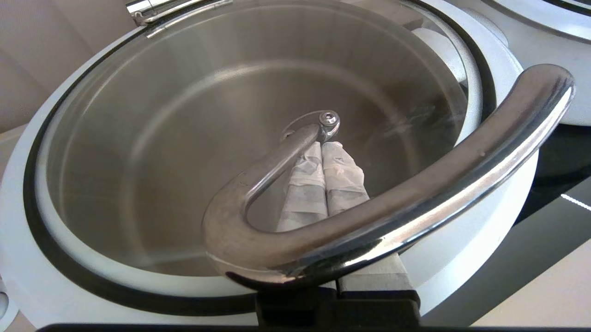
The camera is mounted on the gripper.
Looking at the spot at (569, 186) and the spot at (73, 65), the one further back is the spot at (73, 65).
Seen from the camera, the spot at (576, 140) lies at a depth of 345 millimetres.
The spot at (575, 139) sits 345 millimetres from the camera.
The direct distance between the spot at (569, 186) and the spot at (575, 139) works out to 67 millimetres.
